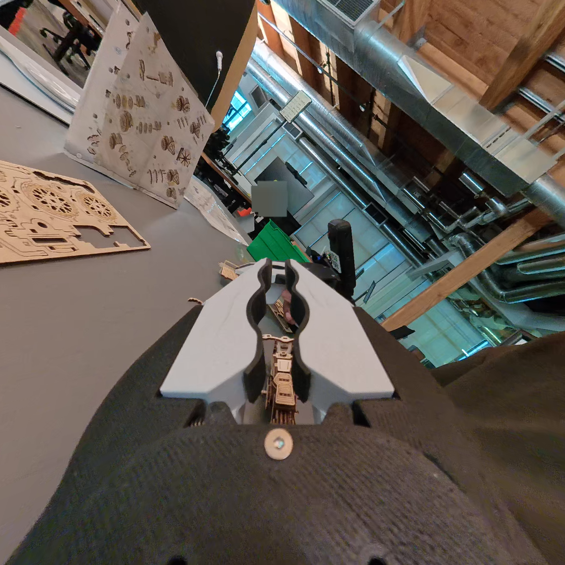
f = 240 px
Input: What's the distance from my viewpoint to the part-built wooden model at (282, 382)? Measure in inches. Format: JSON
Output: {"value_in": 8.1}
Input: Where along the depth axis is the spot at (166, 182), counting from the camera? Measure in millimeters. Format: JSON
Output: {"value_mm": 373}
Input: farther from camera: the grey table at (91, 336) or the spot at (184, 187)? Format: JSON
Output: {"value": "spot at (184, 187)"}
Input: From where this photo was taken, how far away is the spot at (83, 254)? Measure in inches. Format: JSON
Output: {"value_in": 6.9}
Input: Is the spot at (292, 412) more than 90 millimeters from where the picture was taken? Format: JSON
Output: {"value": true}
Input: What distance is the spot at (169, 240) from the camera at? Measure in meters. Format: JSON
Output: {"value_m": 0.308}
